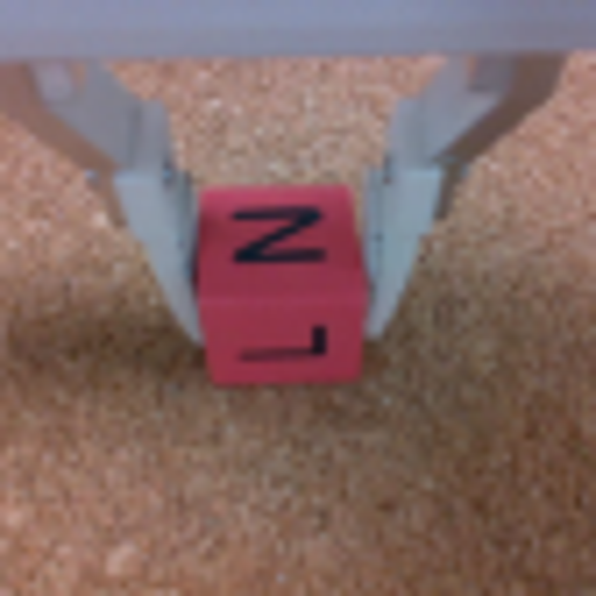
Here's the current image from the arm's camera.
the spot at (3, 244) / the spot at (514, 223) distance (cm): 13.7
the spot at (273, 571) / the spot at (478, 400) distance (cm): 5.9
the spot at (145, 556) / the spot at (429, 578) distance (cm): 5.5
